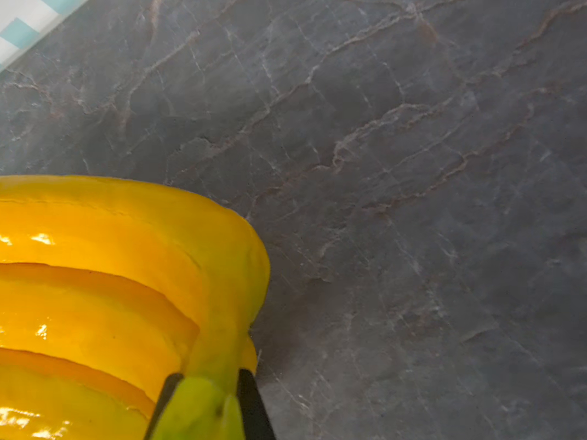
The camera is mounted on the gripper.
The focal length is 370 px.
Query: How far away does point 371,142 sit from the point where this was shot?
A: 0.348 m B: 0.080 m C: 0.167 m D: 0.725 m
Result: C
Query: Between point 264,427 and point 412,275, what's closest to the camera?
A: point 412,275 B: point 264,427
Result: B
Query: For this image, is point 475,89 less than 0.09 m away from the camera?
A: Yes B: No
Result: B
